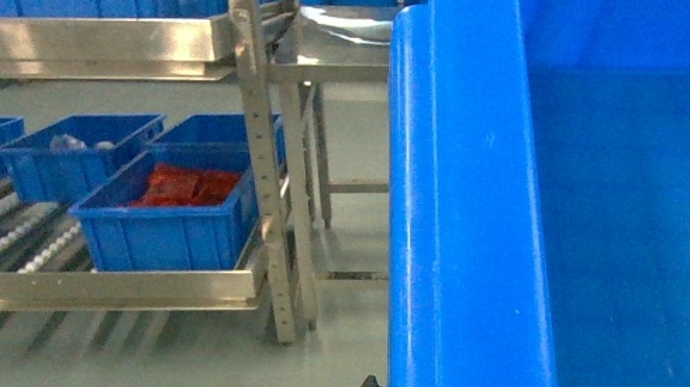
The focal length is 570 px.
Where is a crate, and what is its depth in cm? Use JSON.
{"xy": [45, 173], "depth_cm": 168.9}
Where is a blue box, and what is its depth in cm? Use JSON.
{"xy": [130, 239], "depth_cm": 127.4}
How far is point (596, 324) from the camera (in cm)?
24.0
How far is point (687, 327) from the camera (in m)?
0.241
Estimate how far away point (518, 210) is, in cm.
7.8
